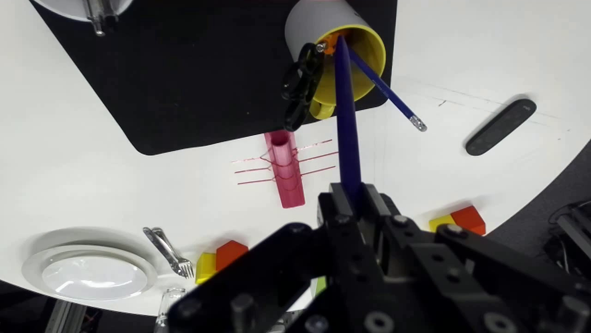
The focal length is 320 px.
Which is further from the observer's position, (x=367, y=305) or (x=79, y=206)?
(x=79, y=206)

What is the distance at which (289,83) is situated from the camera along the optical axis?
0.843ft

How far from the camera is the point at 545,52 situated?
433 millimetres

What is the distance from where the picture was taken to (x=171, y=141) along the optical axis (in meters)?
0.452

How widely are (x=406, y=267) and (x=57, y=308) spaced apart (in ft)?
7.923

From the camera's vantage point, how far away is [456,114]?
1.612 feet

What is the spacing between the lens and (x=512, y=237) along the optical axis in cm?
239.4

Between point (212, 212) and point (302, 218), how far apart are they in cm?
17.8

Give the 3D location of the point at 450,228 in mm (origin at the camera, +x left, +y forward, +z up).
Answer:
(-61, 121, -24)

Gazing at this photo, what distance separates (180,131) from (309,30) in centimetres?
23.9

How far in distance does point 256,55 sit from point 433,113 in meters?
0.285

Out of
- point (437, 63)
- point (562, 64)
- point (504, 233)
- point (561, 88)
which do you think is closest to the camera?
point (437, 63)

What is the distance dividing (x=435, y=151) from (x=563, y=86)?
200 millimetres

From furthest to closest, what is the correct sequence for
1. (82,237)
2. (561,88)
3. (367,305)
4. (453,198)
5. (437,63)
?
(453,198), (82,237), (561,88), (437,63), (367,305)

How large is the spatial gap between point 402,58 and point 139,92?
336mm

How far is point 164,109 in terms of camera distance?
41.4cm

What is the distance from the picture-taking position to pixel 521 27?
1.321 ft

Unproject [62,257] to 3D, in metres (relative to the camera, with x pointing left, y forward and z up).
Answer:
(0.422, 0.585, -0.170)

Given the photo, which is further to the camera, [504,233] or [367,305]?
[504,233]

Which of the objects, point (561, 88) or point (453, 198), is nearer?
point (561, 88)

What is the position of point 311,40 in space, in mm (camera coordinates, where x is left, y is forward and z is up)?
(-18, 282, 113)

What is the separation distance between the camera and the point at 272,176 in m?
0.538

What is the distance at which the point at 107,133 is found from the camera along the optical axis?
1.411ft
